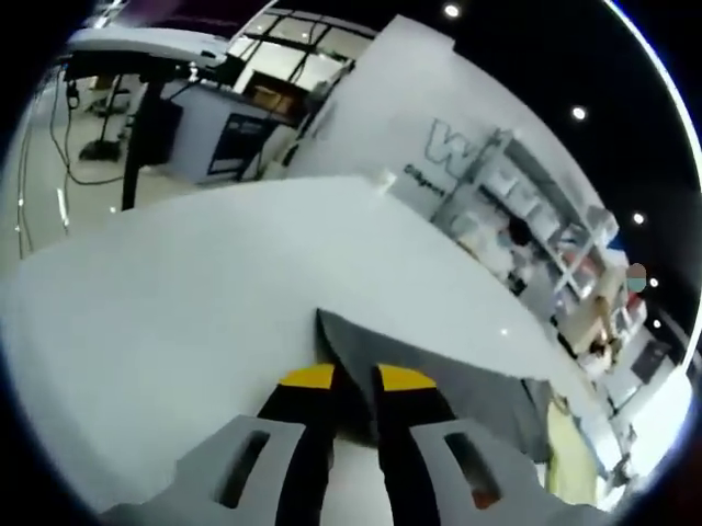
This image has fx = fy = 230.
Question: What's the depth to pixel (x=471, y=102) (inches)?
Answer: 75.3

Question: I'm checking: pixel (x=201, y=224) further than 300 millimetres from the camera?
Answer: No

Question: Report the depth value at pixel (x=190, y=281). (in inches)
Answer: 4.4

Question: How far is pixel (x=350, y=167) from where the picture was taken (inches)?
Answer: 94.7

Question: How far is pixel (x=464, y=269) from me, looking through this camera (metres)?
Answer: 0.612

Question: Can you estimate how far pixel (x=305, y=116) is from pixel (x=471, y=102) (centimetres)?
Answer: 182.0

